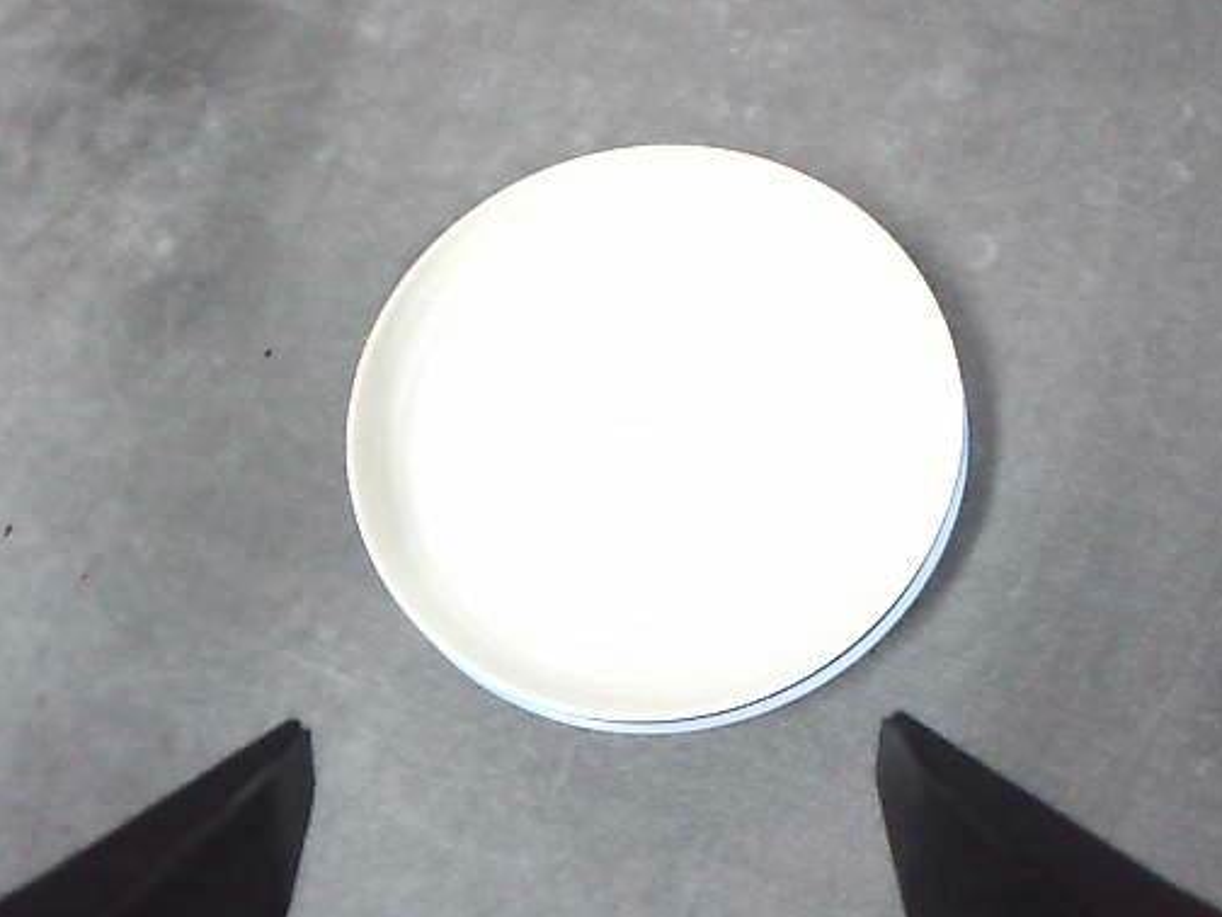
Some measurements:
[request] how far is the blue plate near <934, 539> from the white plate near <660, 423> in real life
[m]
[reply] 0.106
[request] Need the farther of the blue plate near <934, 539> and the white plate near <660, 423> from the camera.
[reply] white plate
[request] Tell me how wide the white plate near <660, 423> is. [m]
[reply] 0.209
